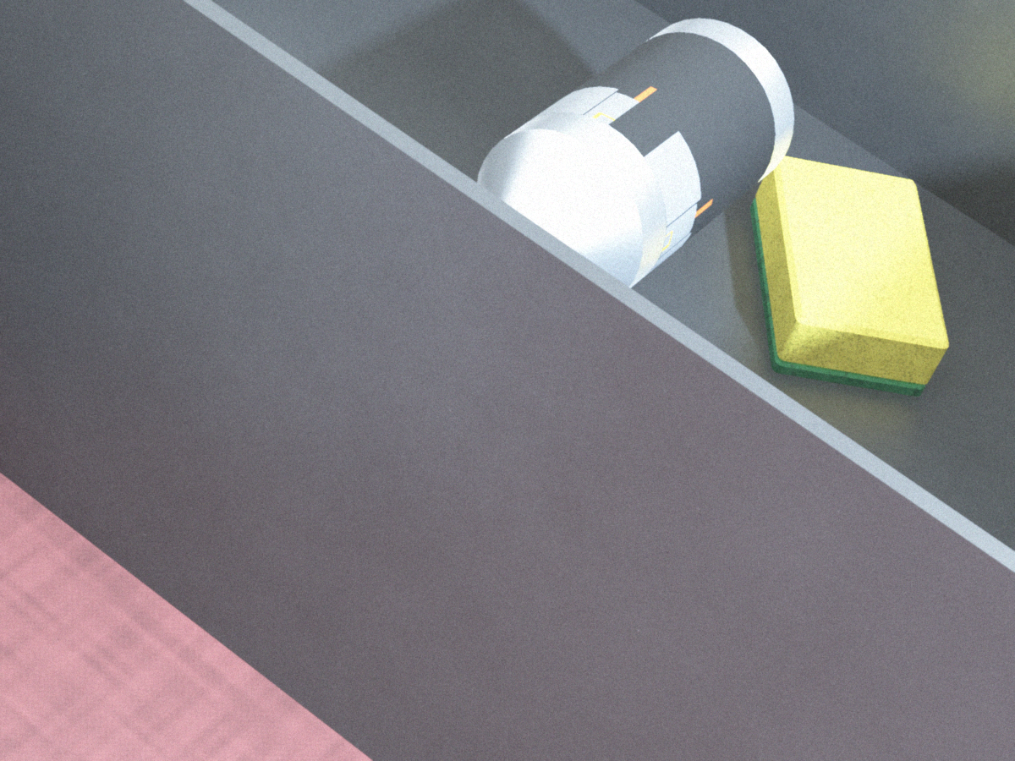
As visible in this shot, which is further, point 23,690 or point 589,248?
point 589,248

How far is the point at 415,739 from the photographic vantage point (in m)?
0.708

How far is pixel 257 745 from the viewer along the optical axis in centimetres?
72.0

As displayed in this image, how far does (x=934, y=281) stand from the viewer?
901 mm

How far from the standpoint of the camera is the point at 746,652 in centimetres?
60.5

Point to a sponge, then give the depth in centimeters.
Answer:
(847, 277), 88.9 centimeters

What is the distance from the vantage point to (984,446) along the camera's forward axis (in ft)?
2.922

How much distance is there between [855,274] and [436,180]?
0.343 metres

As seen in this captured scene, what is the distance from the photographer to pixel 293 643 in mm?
719

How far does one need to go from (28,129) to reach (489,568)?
0.592ft

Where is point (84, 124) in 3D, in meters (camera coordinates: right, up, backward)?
(-0.117, 0.071, -0.650)

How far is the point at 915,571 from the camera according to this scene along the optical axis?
0.557 metres

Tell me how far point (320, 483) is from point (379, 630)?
0.051 metres

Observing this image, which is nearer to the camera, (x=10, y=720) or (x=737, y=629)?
(x=737, y=629)

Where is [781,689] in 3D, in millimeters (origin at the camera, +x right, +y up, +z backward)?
(70, -80, -605)

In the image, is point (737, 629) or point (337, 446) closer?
point (737, 629)

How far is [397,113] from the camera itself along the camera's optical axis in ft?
3.063

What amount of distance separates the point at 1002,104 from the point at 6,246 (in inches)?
17.05
